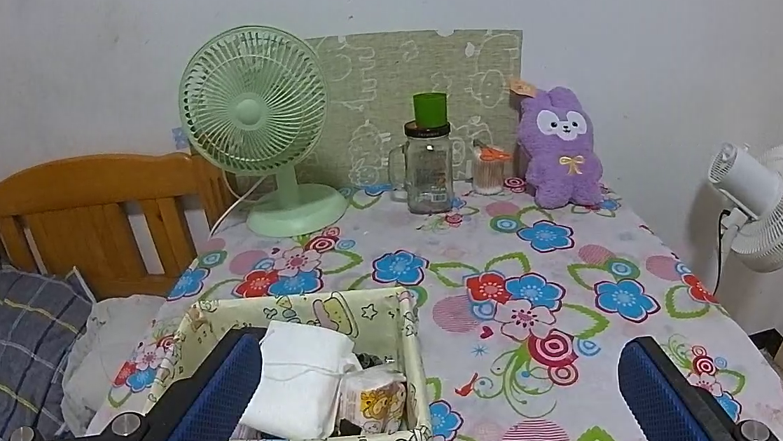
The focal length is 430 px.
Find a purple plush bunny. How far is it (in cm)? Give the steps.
Location: (559, 148)
Edges: (523, 154), (594, 145)
Span in the image = √((594 − 523)² + (154 − 145)²) = 72 px
Real span ≈ 12.4 cm
Distance = focal length × real span ÷ span in the image = 430 × 12.4 ÷ 72 = 74.1 cm
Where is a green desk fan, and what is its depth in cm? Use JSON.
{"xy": [258, 133], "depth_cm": 53.2}
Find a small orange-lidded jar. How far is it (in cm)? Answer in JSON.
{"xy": [488, 172], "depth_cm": 74.3}
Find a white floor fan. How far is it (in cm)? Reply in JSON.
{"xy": [768, 204], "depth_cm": 68.3}
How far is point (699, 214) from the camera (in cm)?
91.0
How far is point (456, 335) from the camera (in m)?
0.439
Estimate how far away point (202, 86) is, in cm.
49.8
